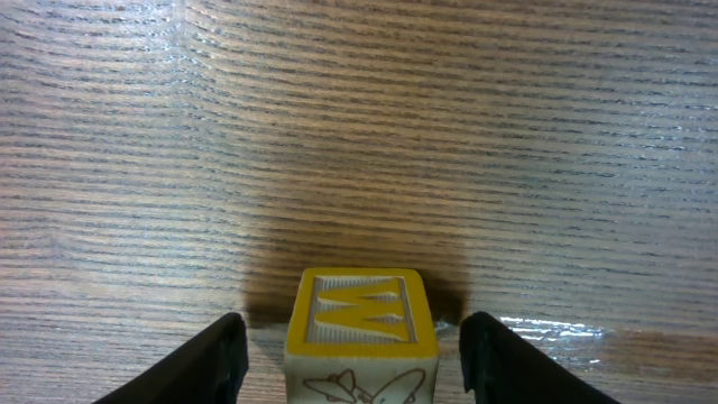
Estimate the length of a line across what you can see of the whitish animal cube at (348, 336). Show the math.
Actual size ≈ 2.9 cm
Endpoints: (287, 336), (434, 336)
Size in the image = 434 − 287 = 147 px
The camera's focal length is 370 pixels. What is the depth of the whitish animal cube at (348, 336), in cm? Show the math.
Depth = focal length × actual size / size in the image = 370 × 2.9 / 147 = 7.3 cm
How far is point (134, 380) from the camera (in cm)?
6.0
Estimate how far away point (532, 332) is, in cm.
10.3
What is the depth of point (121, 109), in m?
0.079
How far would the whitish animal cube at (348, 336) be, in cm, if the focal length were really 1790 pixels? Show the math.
Depth = focal length × actual size / size in the image = 1790 × 2.9 / 147 = 35.3 cm
